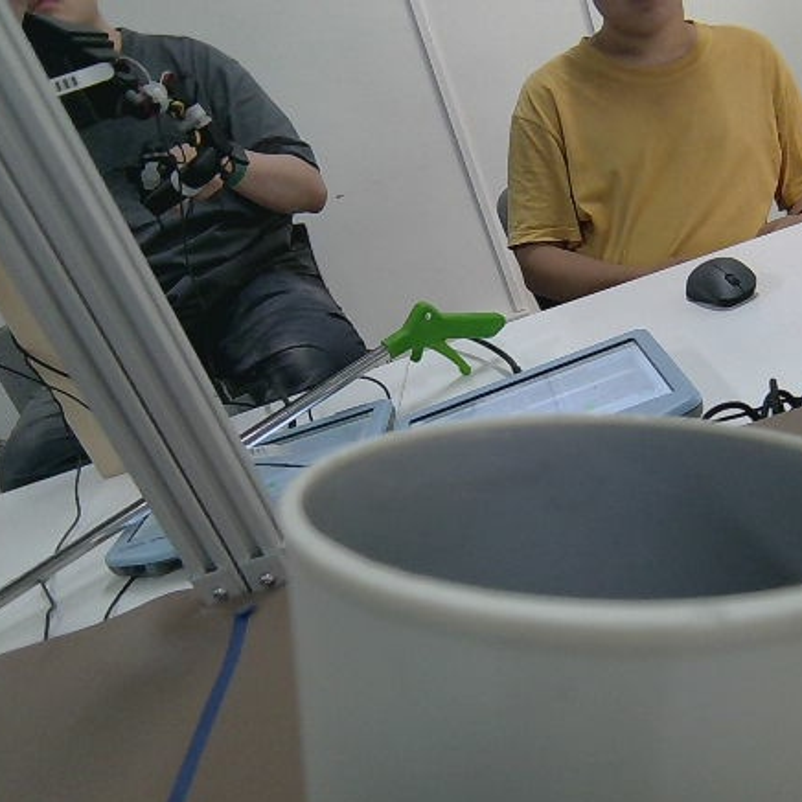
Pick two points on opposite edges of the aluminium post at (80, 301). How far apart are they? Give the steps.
True size: about 6.4 cm
Endpoints: (40, 323), (146, 266)
Size in pixels = sqrt((146 - 40)^2 + (323 - 266)^2) = 120 px
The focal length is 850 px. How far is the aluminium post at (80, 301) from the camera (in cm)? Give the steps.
Depth = focal length * true size / size in pixels = 850 * 6.4 / 120 = 45.3 cm
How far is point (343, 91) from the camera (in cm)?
219.0
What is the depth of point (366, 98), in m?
2.201
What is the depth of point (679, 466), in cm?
14.5
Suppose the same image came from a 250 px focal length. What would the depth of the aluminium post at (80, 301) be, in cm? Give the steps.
Depth = focal length * true size / size in pixels = 250 * 6.4 / 120 = 13.3 cm
